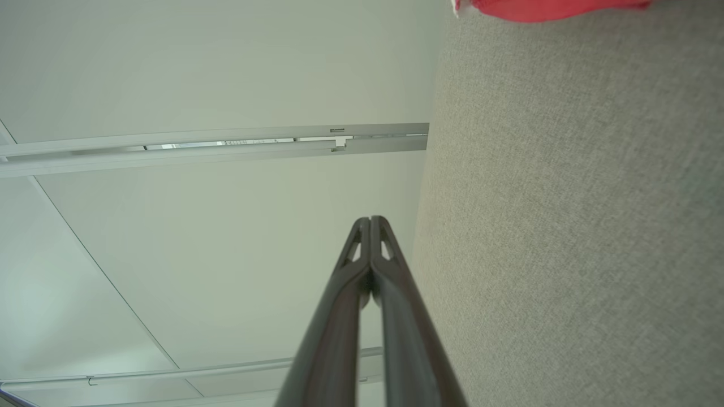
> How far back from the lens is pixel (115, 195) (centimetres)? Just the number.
60.5
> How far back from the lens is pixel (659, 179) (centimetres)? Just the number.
10.5
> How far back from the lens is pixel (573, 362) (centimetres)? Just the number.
15.1
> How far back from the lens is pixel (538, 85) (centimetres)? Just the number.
16.7
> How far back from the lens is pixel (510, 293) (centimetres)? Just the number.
20.2
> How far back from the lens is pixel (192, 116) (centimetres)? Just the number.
56.3
